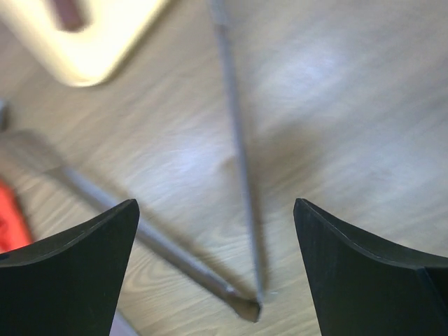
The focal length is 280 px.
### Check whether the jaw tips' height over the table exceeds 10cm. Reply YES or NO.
NO

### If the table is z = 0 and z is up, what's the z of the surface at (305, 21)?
~0.0cm

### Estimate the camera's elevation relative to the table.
~21.4cm

